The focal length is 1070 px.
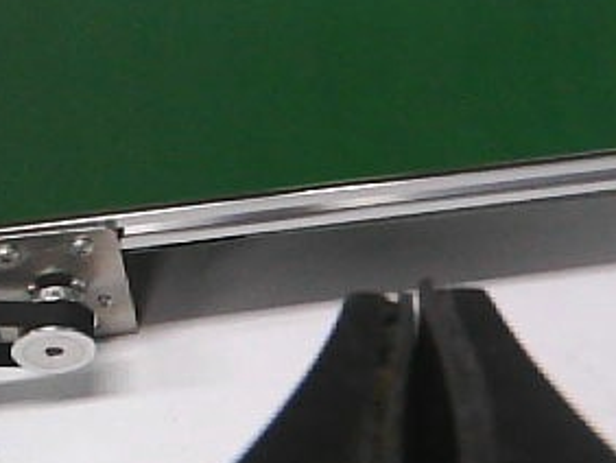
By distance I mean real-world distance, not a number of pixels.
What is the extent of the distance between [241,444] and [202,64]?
0.469 feet

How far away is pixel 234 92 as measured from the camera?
1.342 feet

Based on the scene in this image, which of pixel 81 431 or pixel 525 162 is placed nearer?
pixel 525 162

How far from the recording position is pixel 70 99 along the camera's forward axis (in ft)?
1.349

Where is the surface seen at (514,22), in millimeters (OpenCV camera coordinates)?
(83, -84, 423)

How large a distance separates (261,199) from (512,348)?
28.1 centimetres

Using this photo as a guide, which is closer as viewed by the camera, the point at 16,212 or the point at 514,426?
the point at 514,426

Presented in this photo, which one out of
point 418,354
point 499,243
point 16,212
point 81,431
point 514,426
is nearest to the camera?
point 514,426

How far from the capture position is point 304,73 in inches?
16.26

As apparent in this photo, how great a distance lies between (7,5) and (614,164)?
251mm

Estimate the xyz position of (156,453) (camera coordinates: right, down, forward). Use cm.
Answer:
(-5.3, 7.7, 39.8)

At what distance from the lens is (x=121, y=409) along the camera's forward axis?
1.342 ft

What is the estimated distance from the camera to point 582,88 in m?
0.399

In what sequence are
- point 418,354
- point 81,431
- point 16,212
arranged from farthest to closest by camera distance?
point 81,431 > point 16,212 > point 418,354

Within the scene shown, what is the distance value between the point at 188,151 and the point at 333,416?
30.9 centimetres

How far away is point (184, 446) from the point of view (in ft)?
1.308

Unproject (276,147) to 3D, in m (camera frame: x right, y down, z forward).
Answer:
(-0.012, -0.031, 0.392)

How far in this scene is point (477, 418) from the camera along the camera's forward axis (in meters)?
0.088

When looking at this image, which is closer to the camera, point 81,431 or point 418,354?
point 418,354

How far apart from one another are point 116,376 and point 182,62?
0.397 feet

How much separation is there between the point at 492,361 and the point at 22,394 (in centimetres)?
34.2

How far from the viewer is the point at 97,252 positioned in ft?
1.265

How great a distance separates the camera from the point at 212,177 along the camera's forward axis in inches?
15.13
